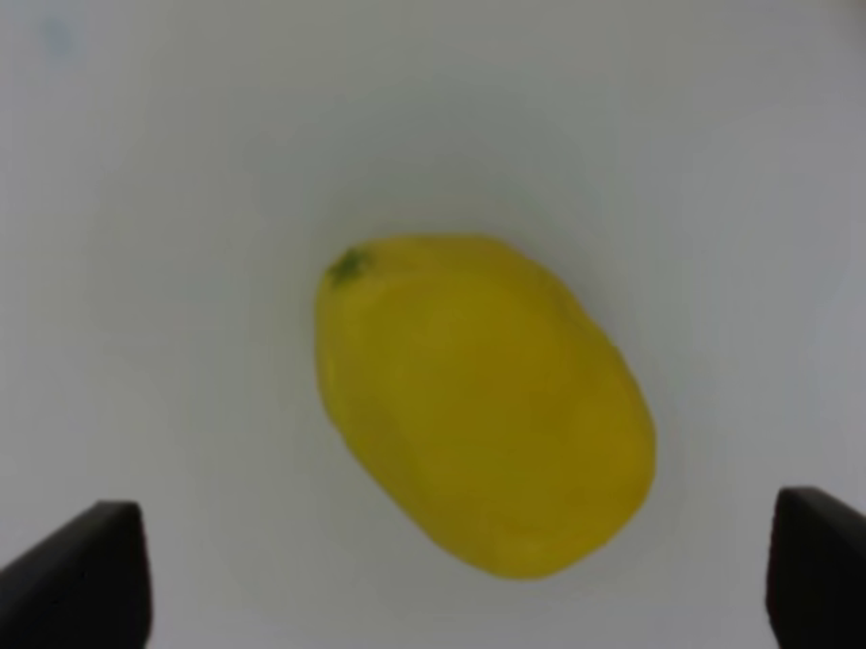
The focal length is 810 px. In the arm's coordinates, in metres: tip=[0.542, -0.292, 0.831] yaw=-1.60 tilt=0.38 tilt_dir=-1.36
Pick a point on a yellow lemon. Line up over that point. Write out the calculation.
Yellow lemon: at (474, 386)
Spot straight below the gripper: (361, 408)
Error right in the image ≈ 0.021 m
Error up in the image ≈ 0.006 m
Image right, in the arm's axes = (cos(yaw), sin(yaw)) = (cos(-1.60), sin(-1.60)) = (-0.029, -1.000)
Image up, in the arm's axes = (-sin(yaw), cos(yaw)) = (1.000, -0.029)
Move = error right * image right + error up * image up = 0.021 * (-0.029, -1.000) + 0.006 * (1.000, -0.029) = (0.005, -0.021) m
New position = tip + move = (0.542, -0.292) + (0.005, -0.021) = (0.547, -0.313) m
Length of the move = sqrt(0.005^2 + (-0.021)^2) = 0.022 m
Lined up before moving (within 0.02 m)? 0.022 >= 0.02, so no
